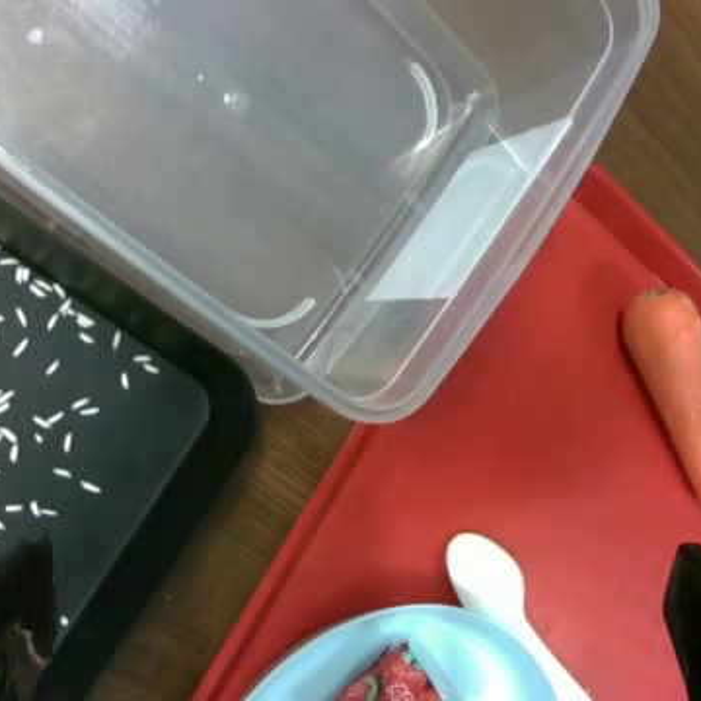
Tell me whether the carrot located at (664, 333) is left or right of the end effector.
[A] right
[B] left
[A] right
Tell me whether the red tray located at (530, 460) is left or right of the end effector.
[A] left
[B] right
[B] right
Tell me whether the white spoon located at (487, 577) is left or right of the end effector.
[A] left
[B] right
[B] right
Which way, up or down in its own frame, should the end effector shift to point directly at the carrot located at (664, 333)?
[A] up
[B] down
[B] down
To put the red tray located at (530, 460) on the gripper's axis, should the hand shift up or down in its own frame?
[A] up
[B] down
[B] down
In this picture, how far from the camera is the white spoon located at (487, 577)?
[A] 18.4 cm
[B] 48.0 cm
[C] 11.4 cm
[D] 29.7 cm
[D] 29.7 cm
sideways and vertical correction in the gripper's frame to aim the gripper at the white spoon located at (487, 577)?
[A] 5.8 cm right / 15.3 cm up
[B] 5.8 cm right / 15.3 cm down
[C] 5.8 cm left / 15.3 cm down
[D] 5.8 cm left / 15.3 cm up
[B] 5.8 cm right / 15.3 cm down
